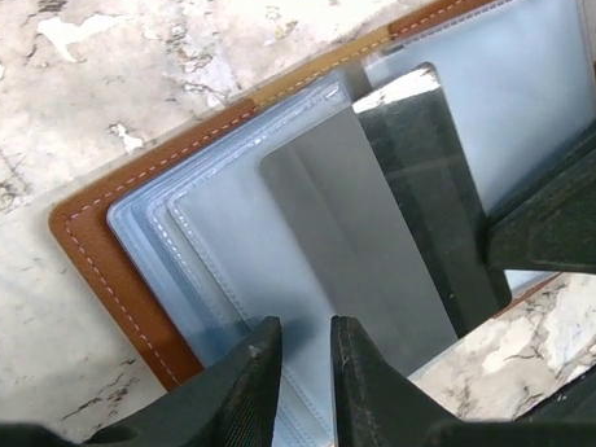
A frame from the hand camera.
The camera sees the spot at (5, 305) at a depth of 5.3 in.
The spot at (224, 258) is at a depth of 5.6 in.
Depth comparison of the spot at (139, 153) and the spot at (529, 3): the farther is the spot at (529, 3).
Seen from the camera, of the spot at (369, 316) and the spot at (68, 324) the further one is the spot at (369, 316).
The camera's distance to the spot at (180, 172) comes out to 5.3 in.
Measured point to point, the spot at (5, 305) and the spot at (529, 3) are 6.4 in apart.
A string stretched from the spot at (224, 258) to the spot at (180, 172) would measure 0.9 in.
